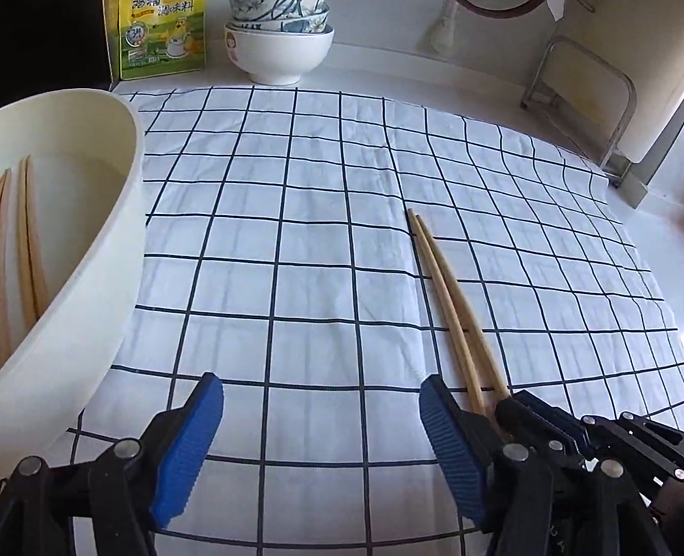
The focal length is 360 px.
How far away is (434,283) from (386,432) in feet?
0.340

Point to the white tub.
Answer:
[101,258]

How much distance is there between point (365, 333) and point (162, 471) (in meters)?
0.140

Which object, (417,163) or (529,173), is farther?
(529,173)

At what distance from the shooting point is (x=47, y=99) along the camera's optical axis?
0.181 meters

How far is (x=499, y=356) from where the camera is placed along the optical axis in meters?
0.202

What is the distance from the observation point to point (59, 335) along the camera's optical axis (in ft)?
0.292

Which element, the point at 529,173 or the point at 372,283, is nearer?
the point at 372,283

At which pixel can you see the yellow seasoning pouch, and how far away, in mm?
(162, 20), 346 mm

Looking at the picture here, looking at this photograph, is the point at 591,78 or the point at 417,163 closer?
the point at 417,163

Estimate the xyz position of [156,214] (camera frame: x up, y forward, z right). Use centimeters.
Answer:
(4.6, 22.6, -13.0)

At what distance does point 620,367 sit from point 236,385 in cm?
27.6

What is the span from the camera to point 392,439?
16.0 cm

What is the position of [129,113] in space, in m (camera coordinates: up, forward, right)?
(0.095, 0.161, -0.118)

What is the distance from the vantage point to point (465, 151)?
1.167 ft

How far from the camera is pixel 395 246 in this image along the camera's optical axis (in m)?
0.240

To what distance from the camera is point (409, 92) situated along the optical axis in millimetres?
453

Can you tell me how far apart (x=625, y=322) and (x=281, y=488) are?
1.002 feet

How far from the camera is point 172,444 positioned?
74mm
